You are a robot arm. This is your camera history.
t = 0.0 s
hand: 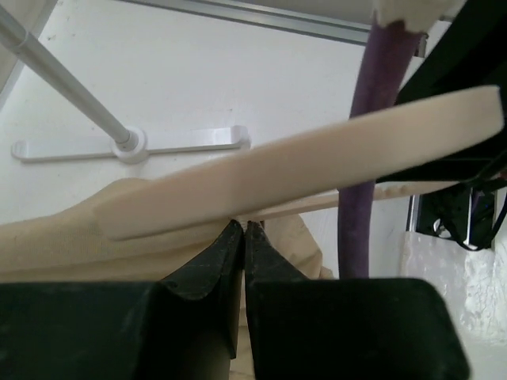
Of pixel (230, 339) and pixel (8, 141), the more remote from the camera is pixel (8, 141).
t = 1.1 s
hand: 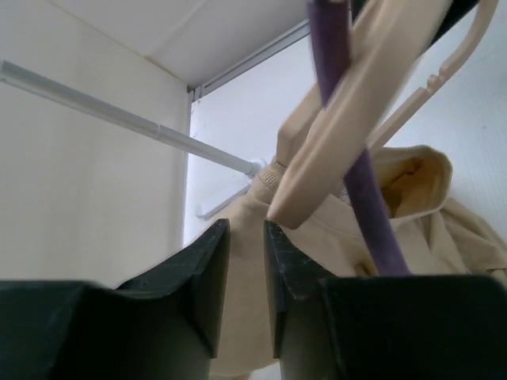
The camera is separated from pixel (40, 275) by 0.545 m.
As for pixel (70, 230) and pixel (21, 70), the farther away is pixel (70, 230).
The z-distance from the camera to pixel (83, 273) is 0.601 m.
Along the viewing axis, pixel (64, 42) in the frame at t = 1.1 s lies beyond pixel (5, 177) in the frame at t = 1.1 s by 0.127 m.
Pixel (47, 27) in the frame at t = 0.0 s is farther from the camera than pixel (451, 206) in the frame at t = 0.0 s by 0.110 m.
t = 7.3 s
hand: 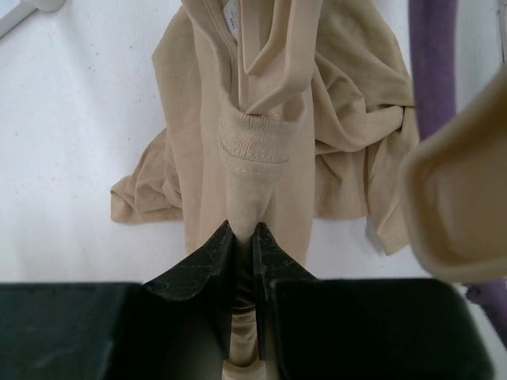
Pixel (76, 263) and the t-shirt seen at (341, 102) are 0.373 m apart.
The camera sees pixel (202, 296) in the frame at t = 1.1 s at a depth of 0.093 m.
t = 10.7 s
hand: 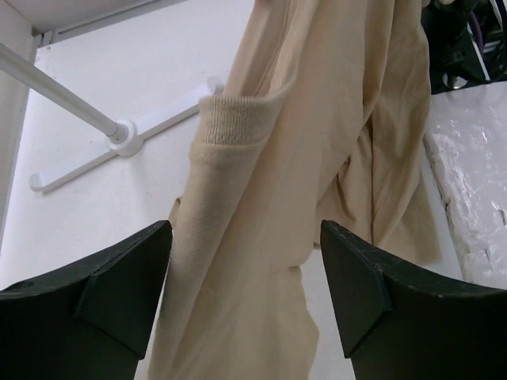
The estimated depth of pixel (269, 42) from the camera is 0.110 m.
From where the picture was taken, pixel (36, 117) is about 0.609 m away.
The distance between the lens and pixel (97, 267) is 0.089 m.
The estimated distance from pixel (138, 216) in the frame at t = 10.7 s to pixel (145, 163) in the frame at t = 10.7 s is 0.089 m.
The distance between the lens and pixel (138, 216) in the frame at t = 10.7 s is 0.480 m.
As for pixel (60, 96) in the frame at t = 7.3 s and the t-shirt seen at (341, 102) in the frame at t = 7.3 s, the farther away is pixel (60, 96) in the frame at t = 7.3 s.
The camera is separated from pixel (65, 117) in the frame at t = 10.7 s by 0.587 m.
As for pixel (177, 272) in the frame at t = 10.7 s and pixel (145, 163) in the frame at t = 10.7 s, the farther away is pixel (145, 163) in the frame at t = 10.7 s.
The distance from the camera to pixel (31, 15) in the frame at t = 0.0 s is 0.579 m.
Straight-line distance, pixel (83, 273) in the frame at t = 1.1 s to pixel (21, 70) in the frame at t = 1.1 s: 0.417 m.
